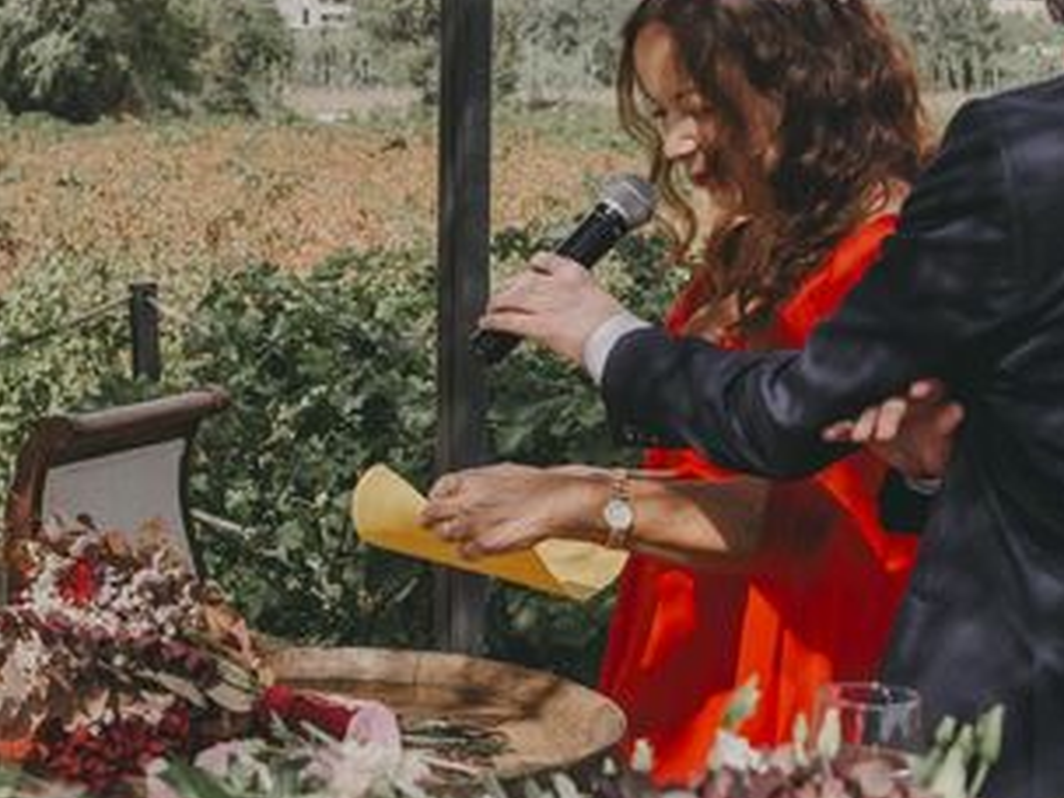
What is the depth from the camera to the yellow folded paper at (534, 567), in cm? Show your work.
Edge pixels: (351, 492), (613, 586)
True size across the line of sight: about 28.5 cm
Size in pixels = sqrt((613 - 351)^2 + (586 - 492)^2) = 278 px
Focal length: about 2380 px
Distance = focal length * true size / size in pixels = 2380 * 28.5 / 278 = 244.0 cm
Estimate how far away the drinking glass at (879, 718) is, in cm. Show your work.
Edge pixels: (824, 711), (920, 712)
True size across the line of sight: about 6.2 cm
Size in pixels = sqrt((920 - 824)^2 + (712 - 711)^2) = 96 px
Distance = focal length * true size / size in pixels = 2380 * 6.2 / 96 = 153.7 cm
